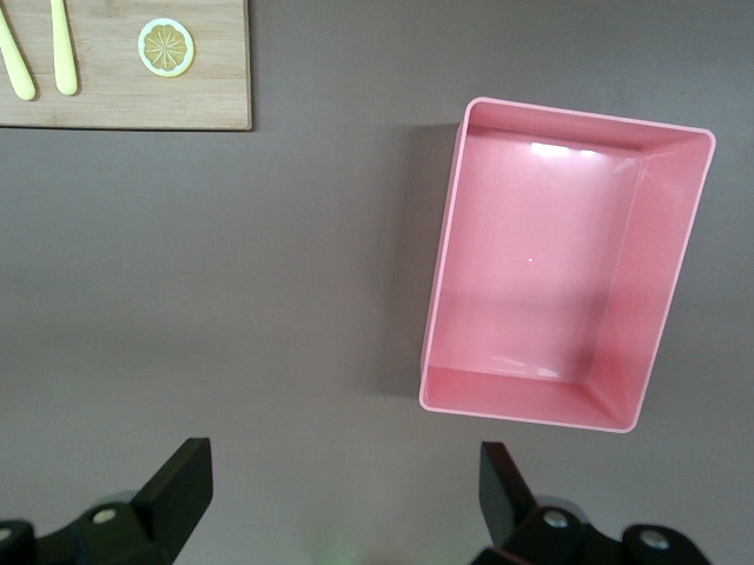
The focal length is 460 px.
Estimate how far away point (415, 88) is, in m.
0.514
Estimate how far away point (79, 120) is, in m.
0.510
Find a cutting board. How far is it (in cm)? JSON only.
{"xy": [121, 97], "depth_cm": 50.4}
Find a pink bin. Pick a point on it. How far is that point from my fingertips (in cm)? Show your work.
Where the fingertips would meet: at (349, 450), depth ≈ 16.4 cm
Pink bin: at (571, 205), depth ≈ 54.0 cm
Ahead = object depth − fingertip depth = 54.0 − 16.4 = 37.6 cm
Right of the fingertips ≈ 23.9 cm
Down from the fingertips ≈ -15.4 cm
Distance = √(ahead² + right² + down²) = √(37.6² + 23.9² + (-15.4)²) = 47.1 cm
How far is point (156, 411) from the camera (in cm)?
60.6
